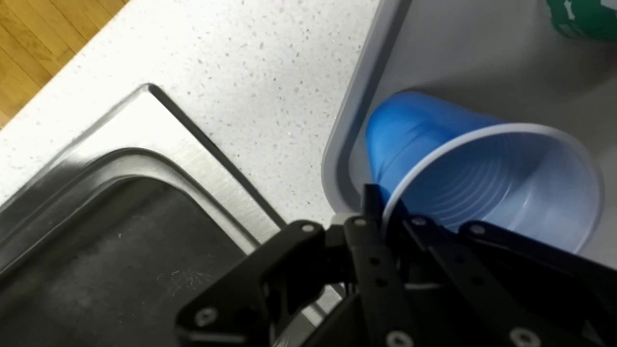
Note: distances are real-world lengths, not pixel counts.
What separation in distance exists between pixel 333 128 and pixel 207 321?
7.24 inches

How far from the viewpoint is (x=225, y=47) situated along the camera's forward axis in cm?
24.2

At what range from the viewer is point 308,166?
27.2 centimetres

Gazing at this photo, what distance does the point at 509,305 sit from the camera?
79mm

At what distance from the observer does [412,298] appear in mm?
92

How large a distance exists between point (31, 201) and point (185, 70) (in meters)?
0.185

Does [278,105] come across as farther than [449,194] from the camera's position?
Yes

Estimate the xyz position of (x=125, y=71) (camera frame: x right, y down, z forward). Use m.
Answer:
(-0.132, -0.073, 0.252)

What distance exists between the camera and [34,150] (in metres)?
0.281

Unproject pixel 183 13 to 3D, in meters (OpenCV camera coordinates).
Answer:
(-0.084, -0.106, 0.235)

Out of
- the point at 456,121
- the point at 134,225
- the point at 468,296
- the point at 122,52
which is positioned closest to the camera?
the point at 468,296

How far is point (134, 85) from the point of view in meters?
0.255

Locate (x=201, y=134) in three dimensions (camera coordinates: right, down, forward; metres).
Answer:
(-0.082, -0.030, 0.267)

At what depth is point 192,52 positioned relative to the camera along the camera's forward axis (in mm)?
244

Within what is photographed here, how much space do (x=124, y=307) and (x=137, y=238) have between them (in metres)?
0.124

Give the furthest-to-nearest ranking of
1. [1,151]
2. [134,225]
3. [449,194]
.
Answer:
[134,225] > [1,151] > [449,194]

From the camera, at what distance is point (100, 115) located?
0.874 ft

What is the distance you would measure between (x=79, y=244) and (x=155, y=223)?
0.378 ft

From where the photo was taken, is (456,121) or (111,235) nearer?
(456,121)

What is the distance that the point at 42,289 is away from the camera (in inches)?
18.67

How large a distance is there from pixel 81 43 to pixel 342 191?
1204 mm

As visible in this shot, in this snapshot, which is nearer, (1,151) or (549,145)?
(549,145)
